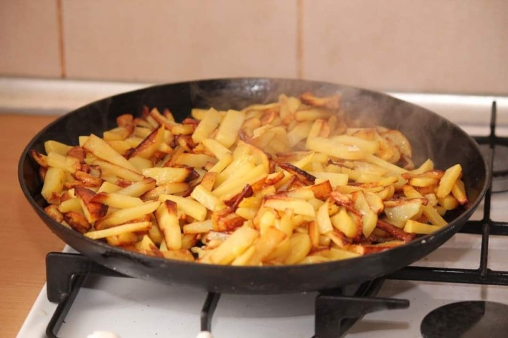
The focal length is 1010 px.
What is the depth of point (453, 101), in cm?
80.9
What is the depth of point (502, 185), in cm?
70.8
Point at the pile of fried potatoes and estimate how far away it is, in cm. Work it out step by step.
Pixel: (247, 184)
Endpoints: (44, 181), (463, 187)
Span in pixels = √((463 − 44)² + (187 − 181)²) = 419 px
Physical span ≈ 25.1 cm
Depth = focal length × physical span / span in pixels = 1010 × 25.1 / 419 = 60.5 cm
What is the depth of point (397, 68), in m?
0.805
